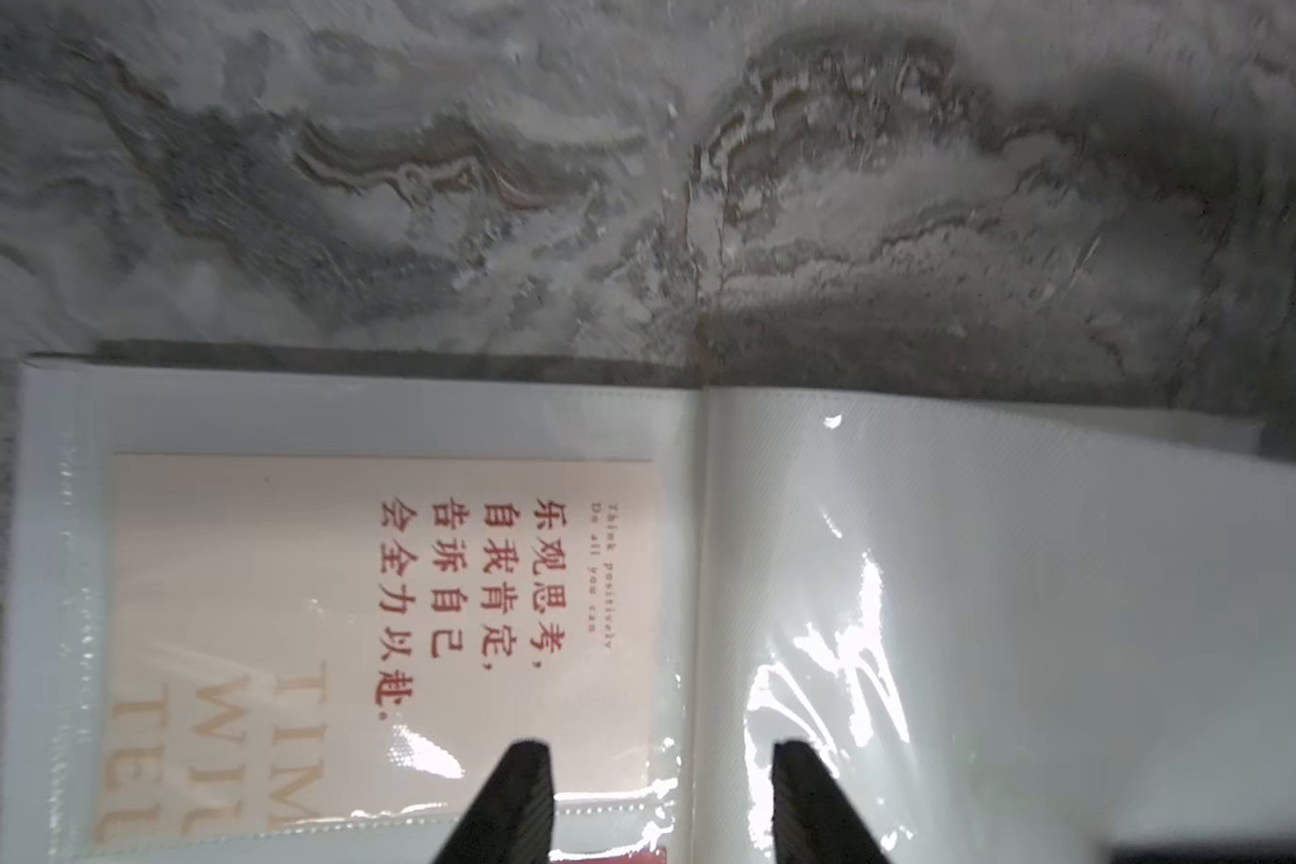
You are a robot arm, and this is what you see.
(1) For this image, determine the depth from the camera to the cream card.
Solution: around 0.178 meters
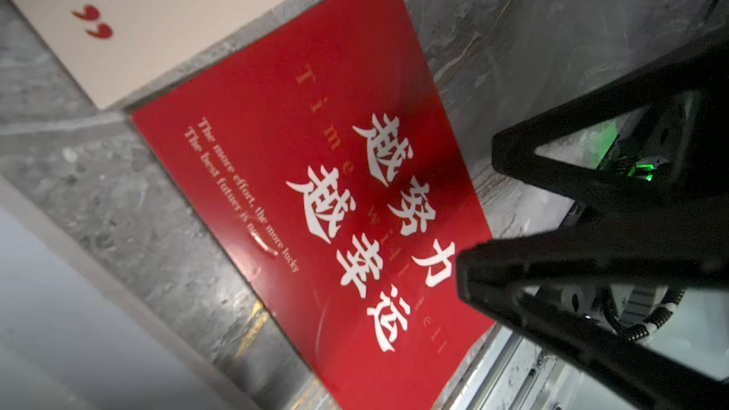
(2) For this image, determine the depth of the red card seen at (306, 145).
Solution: around 0.110 meters
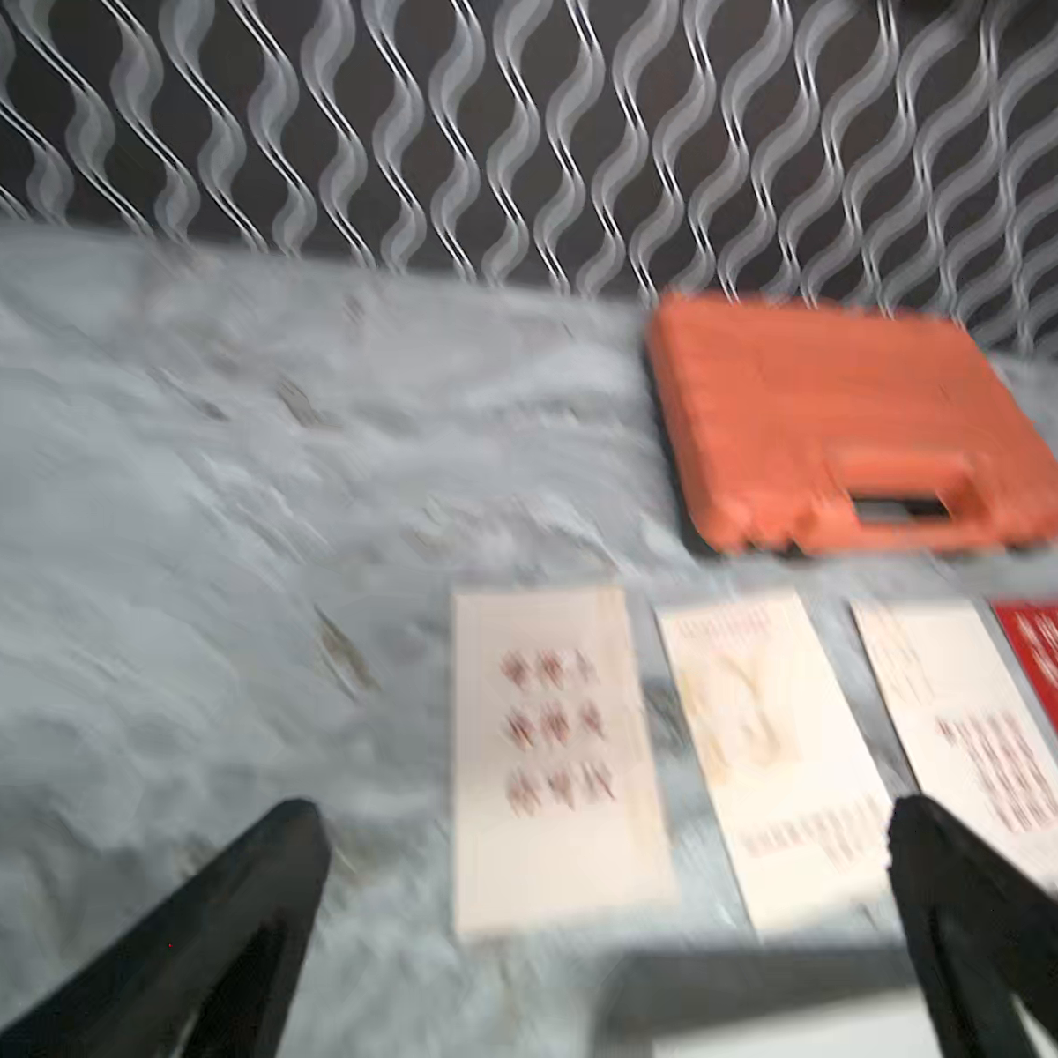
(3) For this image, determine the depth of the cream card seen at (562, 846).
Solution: around 0.259 meters
